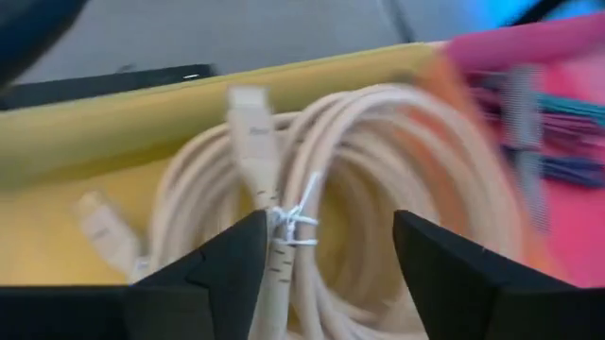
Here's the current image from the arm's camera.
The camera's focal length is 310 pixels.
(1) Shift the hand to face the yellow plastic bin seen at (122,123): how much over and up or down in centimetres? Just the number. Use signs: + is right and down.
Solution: (-10.6, -2.5)
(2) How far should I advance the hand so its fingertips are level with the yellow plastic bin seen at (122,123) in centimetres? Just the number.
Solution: 6.2
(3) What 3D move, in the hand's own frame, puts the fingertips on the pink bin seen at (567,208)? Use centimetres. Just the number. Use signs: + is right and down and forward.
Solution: (+21.5, +6.2, +13.8)
